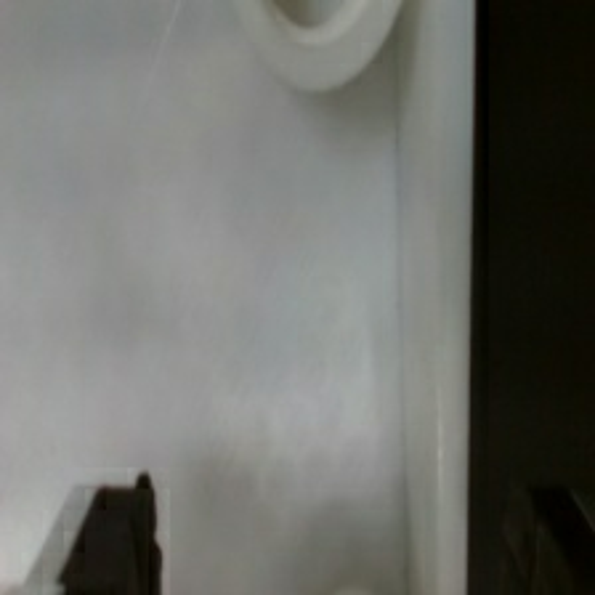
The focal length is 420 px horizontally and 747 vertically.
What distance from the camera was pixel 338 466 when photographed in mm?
118

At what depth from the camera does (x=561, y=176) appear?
108 millimetres

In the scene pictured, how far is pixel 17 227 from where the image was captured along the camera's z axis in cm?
9.9

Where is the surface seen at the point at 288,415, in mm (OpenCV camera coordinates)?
(-4, 19, 113)

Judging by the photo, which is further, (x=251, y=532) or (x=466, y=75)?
(x=251, y=532)

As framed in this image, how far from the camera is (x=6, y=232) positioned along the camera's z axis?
0.10 meters

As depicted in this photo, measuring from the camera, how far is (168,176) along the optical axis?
0.10m

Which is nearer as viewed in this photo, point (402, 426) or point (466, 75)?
point (466, 75)

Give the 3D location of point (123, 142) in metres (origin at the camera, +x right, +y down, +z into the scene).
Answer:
(-0.041, -0.020, 0.097)

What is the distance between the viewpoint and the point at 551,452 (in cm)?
11.4

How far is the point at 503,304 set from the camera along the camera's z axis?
114mm

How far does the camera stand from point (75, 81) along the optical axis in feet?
0.31

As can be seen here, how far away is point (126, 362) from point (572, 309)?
0.12 meters

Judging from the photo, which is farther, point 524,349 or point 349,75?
point 524,349

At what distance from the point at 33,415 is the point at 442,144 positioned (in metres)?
0.10

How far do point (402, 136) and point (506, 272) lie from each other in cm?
3.8

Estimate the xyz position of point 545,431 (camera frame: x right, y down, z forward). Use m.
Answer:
(0.066, 0.021, 0.114)

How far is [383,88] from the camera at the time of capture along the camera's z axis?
0.325 ft

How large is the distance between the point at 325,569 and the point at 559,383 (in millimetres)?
72

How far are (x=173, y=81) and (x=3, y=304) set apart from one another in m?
0.05

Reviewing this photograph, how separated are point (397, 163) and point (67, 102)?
7.6 centimetres
